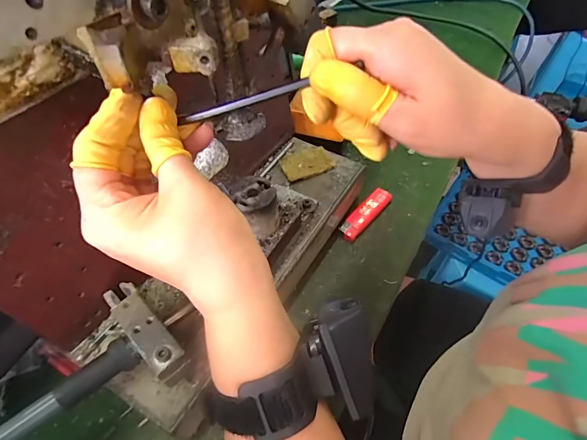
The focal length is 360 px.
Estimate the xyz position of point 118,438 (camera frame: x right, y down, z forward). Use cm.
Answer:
(-13.3, 16.7, 28.7)

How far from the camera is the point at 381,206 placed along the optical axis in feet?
1.32

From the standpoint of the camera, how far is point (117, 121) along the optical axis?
0.19 metres

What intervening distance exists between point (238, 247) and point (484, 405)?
0.20 metres

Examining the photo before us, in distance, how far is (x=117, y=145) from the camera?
19.1 cm

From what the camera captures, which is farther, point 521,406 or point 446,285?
point 446,285

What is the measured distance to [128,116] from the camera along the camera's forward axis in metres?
0.19

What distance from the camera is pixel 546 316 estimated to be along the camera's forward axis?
0.24 m

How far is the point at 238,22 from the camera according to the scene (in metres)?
0.19

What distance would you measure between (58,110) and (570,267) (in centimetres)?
35.9

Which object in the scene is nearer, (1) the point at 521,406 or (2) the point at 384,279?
(1) the point at 521,406

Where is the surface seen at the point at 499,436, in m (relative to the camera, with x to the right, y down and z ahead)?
(0.125, 0.131, 0.211)

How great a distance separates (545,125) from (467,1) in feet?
2.40

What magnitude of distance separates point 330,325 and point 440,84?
13.9 cm

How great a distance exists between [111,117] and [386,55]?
0.459 ft

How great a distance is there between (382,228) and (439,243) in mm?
379

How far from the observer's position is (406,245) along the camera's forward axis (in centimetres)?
38.5

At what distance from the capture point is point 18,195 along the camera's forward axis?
22.3cm

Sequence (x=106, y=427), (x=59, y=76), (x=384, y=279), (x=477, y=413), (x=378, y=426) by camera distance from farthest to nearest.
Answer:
(x=378, y=426)
(x=384, y=279)
(x=106, y=427)
(x=477, y=413)
(x=59, y=76)

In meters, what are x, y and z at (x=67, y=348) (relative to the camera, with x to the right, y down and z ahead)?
(-0.165, 0.094, 0.278)

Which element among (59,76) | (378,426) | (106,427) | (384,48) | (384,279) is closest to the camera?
(384,48)

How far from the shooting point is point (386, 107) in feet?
0.59

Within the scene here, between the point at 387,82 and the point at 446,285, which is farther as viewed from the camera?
the point at 446,285
